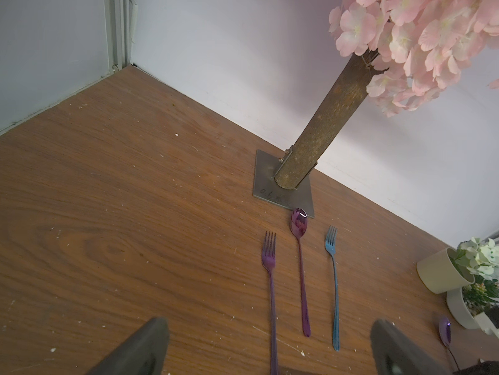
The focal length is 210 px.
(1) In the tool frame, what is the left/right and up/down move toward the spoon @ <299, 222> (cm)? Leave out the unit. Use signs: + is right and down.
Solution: [6.5, 13.8]
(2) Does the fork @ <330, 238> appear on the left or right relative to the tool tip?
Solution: right
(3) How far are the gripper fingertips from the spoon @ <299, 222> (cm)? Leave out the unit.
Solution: 34.2
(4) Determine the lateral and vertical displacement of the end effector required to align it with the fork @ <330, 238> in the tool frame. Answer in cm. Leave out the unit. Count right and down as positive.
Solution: [14.1, 19.0]
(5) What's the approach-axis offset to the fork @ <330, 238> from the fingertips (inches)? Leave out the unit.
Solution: 12.8
